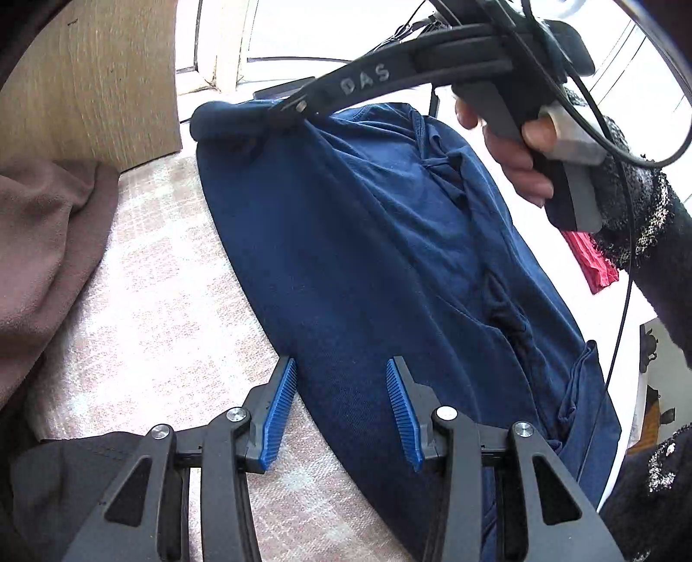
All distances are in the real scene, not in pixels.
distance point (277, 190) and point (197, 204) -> 5.9cm.
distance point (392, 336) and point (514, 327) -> 9.6cm.
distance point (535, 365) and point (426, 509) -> 12.6cm.
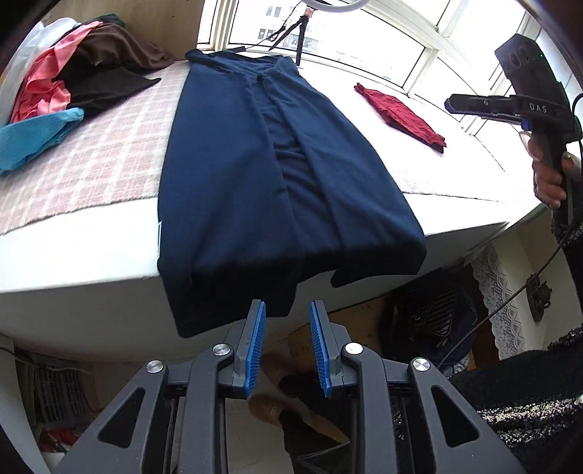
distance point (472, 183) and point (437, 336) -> 48.4cm.
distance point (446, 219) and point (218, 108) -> 38.3cm.
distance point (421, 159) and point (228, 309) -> 44.1cm.
